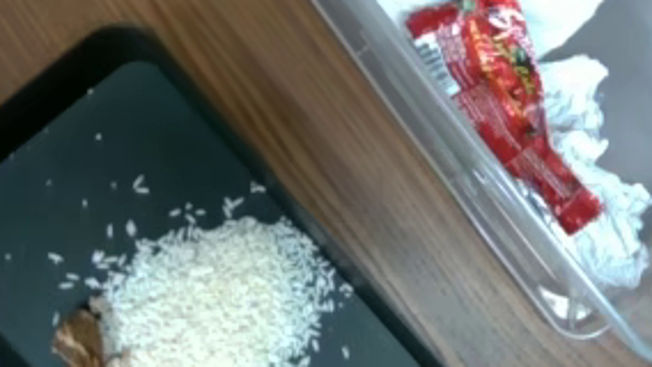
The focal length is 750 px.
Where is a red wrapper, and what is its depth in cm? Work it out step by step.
Location: (474, 42)
Opposite edges: (456, 0), (551, 212)
Apparent size = sqrt((551 - 456)^2 + (212 - 0)^2) = 232 px
True size ≈ 11.8 cm
Depth = focal length * true size / apparent size = 750 * 11.8 / 232 = 38.1 cm
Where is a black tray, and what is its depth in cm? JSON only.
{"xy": [26, 191], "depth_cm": 37.7}
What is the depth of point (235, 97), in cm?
39.5
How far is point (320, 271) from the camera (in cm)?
39.9
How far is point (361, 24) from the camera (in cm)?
39.7
